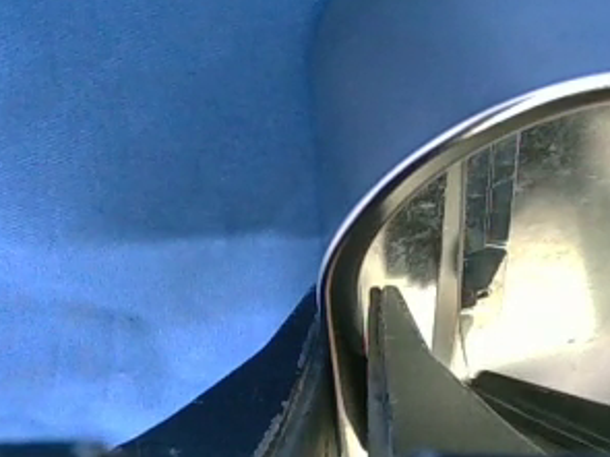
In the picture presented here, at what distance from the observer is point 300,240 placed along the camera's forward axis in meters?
0.16

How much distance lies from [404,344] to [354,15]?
0.04m

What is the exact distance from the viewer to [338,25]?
115mm

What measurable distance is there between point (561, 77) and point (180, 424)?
55 mm

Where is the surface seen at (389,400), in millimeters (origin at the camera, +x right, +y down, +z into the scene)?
(10, 19, 90)

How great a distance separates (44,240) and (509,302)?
0.11 meters

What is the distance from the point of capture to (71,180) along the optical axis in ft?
0.43

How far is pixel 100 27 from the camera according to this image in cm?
11.1

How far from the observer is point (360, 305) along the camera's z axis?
0.398 ft

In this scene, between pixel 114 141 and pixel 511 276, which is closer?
pixel 114 141

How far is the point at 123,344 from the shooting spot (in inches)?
6.66

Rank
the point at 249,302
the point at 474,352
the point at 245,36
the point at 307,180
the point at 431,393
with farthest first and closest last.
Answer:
the point at 474,352, the point at 249,302, the point at 307,180, the point at 245,36, the point at 431,393

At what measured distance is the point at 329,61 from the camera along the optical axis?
11.6 centimetres

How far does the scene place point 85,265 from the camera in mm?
147

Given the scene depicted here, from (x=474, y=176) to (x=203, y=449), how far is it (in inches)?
3.62

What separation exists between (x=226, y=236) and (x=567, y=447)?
3.08 inches

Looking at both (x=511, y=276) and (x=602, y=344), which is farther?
(x=602, y=344)

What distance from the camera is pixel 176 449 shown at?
0.251 feet

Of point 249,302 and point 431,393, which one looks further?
point 249,302

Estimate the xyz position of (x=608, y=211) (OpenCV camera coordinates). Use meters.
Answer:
(0.068, -0.004, 0.175)

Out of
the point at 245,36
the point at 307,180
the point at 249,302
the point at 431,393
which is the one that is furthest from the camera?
the point at 249,302

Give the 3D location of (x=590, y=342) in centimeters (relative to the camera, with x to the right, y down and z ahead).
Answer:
(8.1, 3.2, 22.5)

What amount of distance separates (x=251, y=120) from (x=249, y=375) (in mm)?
47
